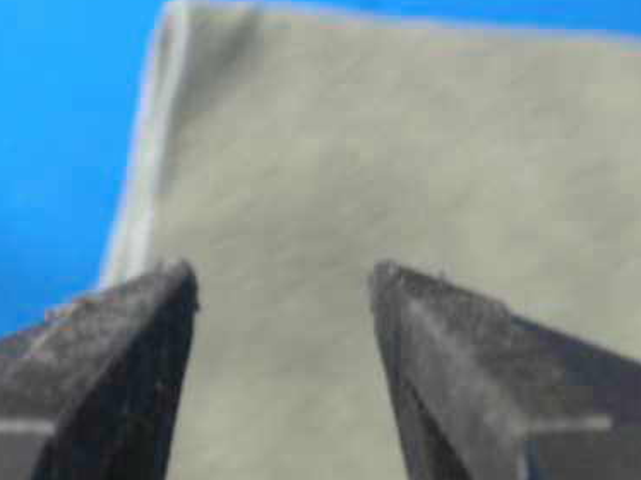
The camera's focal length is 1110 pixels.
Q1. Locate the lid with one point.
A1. This photo doesn't show any lid.

